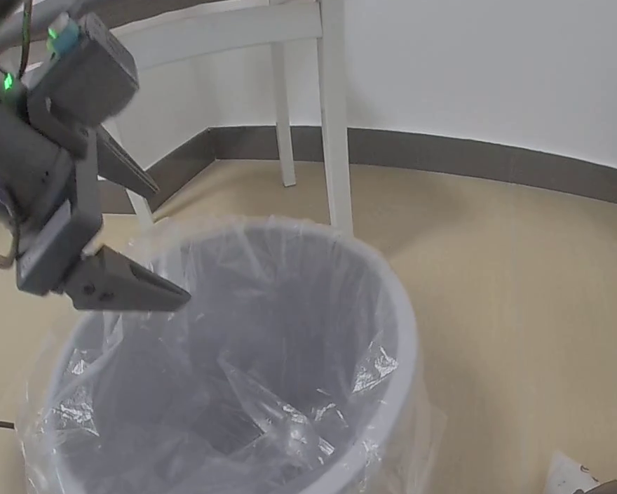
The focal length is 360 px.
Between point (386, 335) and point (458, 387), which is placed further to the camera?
point (458, 387)

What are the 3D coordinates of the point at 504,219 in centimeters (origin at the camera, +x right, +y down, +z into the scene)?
(39.2, -7.1, 68.4)

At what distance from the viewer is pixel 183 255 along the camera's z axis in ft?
0.959

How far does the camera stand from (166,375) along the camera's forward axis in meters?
0.273

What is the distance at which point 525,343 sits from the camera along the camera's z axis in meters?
0.429

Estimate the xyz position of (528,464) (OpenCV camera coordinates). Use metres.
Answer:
(0.228, 0.233, 0.296)

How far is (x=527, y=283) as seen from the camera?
1.716ft

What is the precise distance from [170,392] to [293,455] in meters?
0.106

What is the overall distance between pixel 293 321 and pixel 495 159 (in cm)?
71.8

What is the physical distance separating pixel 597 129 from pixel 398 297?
0.782m

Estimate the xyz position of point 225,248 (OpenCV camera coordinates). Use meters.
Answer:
(-0.065, 0.000, 0.299)

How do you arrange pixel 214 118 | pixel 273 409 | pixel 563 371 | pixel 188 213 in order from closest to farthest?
pixel 273 409 → pixel 563 371 → pixel 188 213 → pixel 214 118

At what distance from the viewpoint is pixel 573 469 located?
0.776 feet

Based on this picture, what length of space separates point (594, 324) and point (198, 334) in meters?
0.538

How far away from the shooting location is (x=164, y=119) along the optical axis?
0.895 metres

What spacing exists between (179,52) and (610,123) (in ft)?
2.668

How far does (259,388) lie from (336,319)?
97 mm

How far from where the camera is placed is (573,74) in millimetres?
617

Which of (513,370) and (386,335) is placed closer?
(386,335)

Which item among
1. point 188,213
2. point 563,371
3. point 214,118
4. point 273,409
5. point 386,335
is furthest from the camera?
point 214,118

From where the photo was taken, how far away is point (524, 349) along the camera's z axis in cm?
42.1

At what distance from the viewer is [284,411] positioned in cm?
28.8
